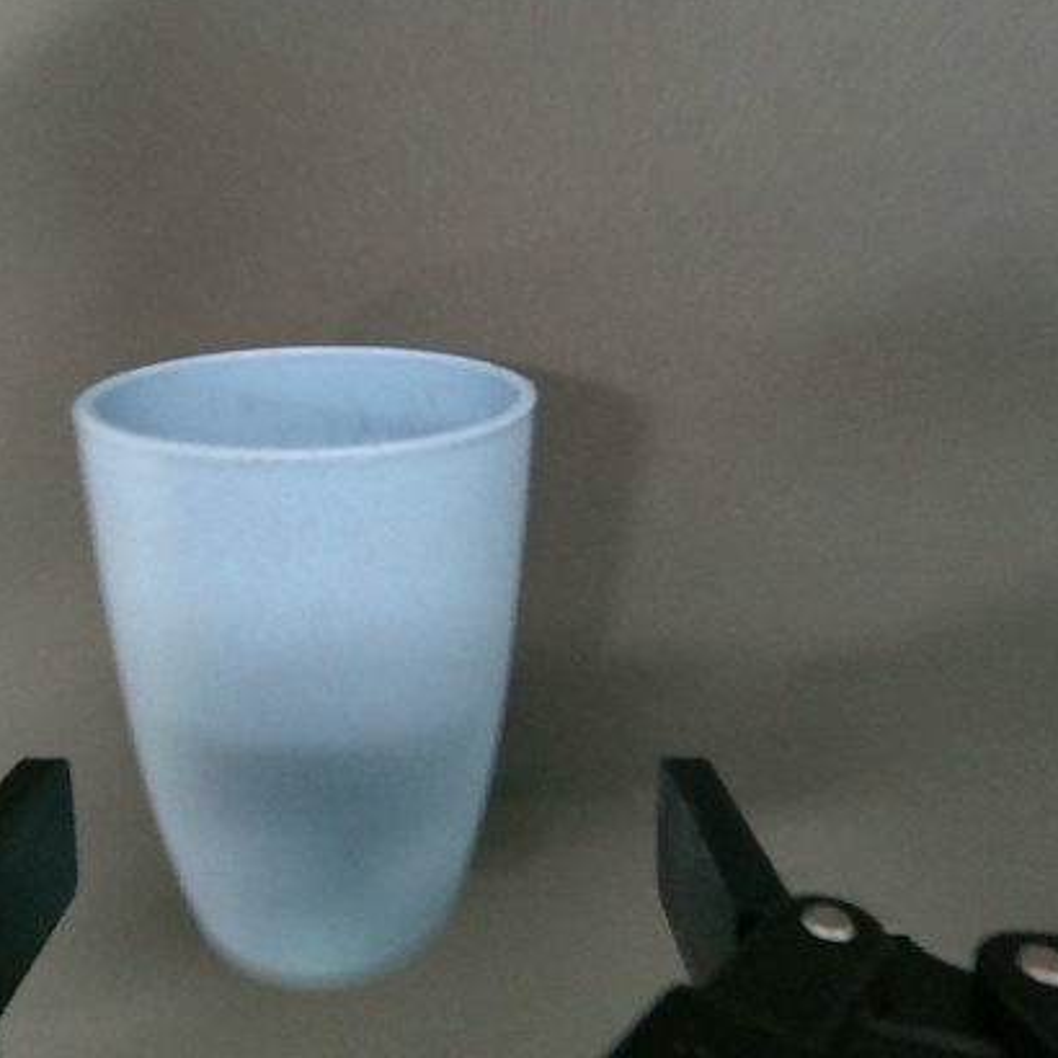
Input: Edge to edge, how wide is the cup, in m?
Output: 0.070 m
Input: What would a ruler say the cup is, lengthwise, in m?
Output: 0.120 m
